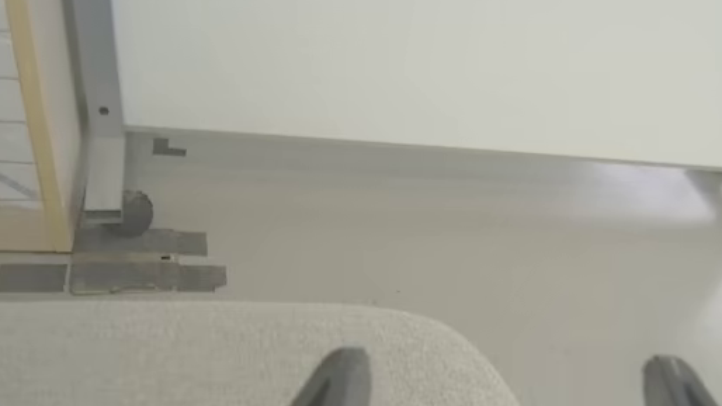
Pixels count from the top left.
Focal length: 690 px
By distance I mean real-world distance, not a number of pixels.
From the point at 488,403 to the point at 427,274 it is 61.7 cm.
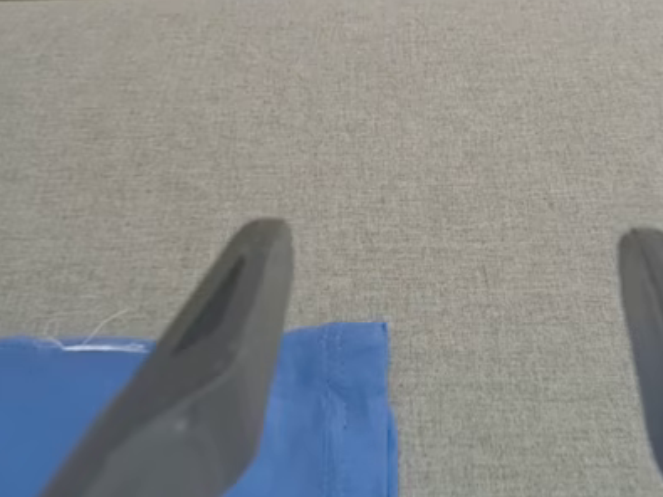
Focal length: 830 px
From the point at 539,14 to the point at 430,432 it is 21.2 cm.
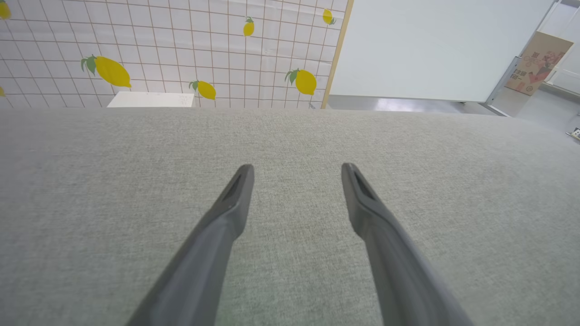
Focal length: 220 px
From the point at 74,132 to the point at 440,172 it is 34.1 cm.
